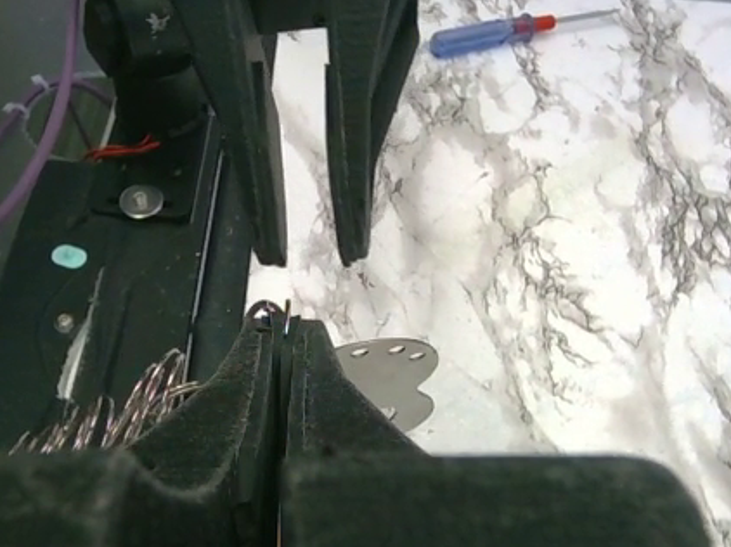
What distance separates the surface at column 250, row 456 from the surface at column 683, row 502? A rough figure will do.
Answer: 51 mm
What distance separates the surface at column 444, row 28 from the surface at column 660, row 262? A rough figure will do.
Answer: 287 mm
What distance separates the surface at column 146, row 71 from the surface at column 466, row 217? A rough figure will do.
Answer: 242 mm
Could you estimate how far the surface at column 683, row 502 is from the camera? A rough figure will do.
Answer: 33 mm
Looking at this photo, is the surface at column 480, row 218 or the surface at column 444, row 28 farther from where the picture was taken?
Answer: the surface at column 444, row 28
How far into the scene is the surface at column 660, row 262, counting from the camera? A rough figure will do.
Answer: 488 mm
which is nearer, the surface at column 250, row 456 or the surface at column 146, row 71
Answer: the surface at column 250, row 456
